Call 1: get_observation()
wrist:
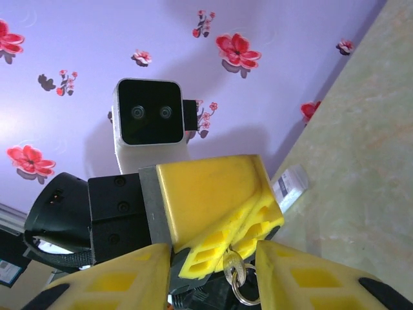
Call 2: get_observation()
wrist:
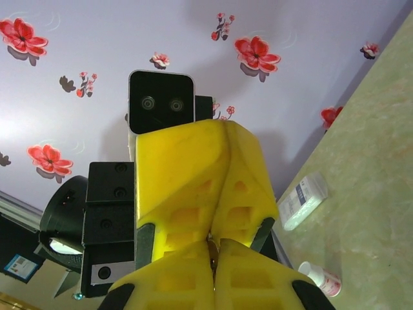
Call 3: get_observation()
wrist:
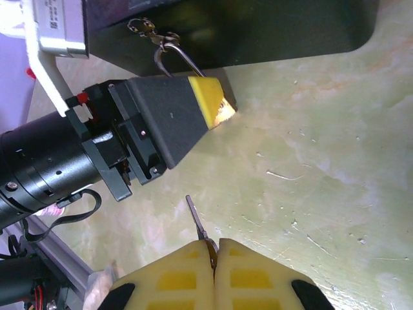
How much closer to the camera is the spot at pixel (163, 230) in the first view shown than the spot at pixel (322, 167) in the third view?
0.062 m
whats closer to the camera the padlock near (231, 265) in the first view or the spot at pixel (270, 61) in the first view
the padlock near (231, 265) in the first view
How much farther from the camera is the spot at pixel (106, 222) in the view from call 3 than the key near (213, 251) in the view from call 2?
0.218 m
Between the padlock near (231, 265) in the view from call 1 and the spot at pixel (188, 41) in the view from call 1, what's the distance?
0.588 m
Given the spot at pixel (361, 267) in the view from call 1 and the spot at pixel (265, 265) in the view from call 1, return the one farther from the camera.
the spot at pixel (361, 267) in the view from call 1
